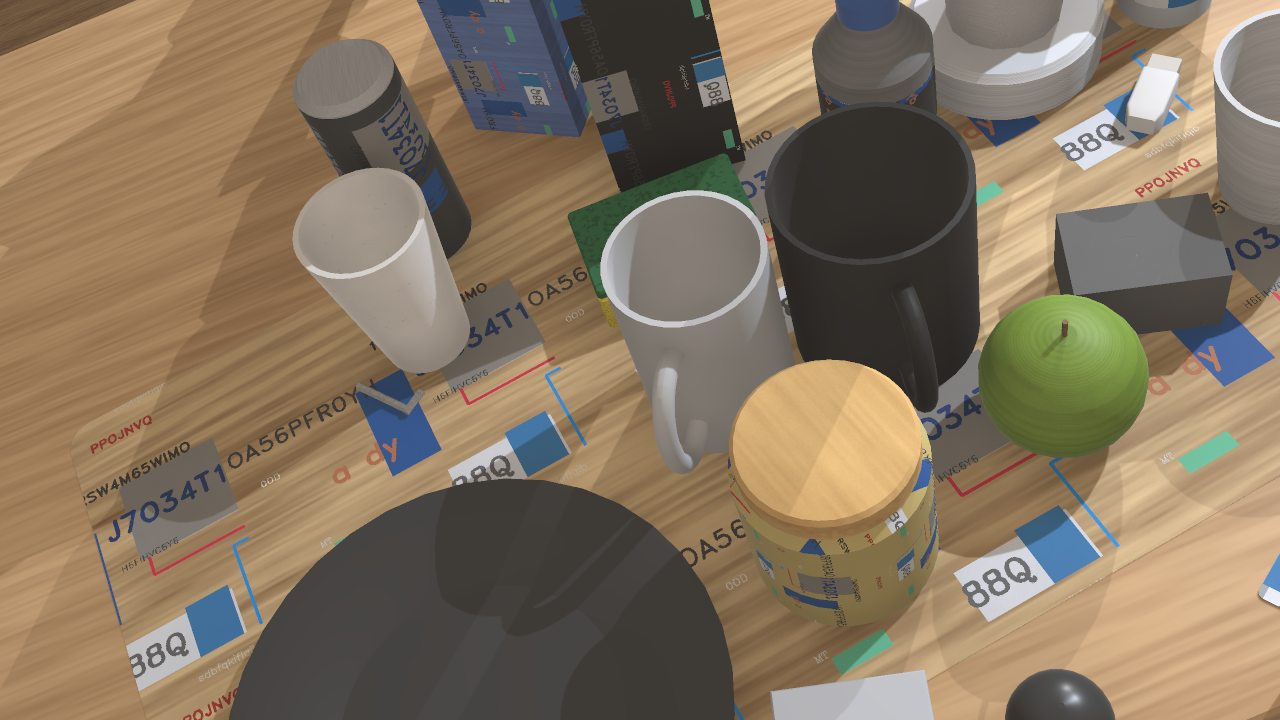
[INFO] Euclidean distance the spot at (744, 178) to the mug at (879, 210) (millimetres): 103
[INFO] estimated 3D distance, the can at (378, 127) to the cup at (396, 289) (millimetres): 83
[INFO] lens-to-mug at (879, 210) distance (millimetres): 706
[INFO] the spot at (744, 178) depth (from camera) (millimetres): 784
[INFO] distance the spot at (109, 496) to the block at (1147, 261) (millimetres): 542
[INFO] the cup at (396, 289) range from camera (millimetres): 687
